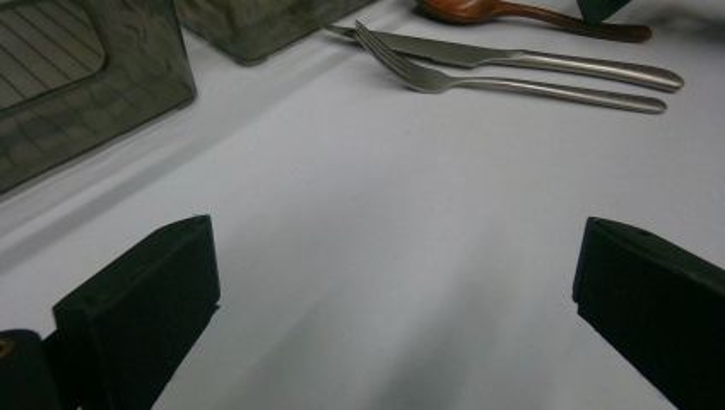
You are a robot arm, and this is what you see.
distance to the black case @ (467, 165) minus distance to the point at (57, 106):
Not in the image
real distance the point at (74, 277) to the fork @ (513, 84):
23.4 cm
camera depth of the point at (476, 335):
13.4 cm
